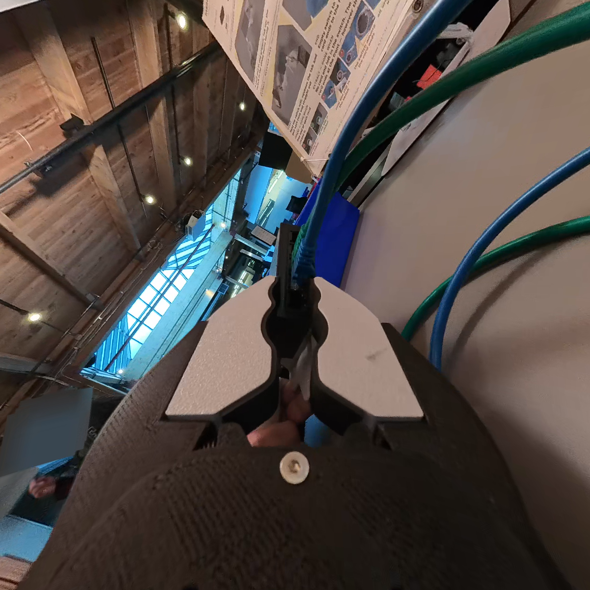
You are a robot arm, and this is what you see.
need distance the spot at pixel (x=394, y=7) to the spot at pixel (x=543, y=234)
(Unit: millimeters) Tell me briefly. About 328 millimeters, straight-line.
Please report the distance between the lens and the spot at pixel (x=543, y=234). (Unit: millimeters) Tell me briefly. 116 millimeters from the camera.
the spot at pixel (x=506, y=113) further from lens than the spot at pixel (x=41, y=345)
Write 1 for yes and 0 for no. 0
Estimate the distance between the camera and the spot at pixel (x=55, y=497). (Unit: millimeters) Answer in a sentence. That's 3720 millimeters.
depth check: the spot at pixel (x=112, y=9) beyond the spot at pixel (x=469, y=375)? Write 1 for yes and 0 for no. 1
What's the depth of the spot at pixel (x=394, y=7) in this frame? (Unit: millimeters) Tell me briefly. Roughly 272 millimeters from the viewpoint.
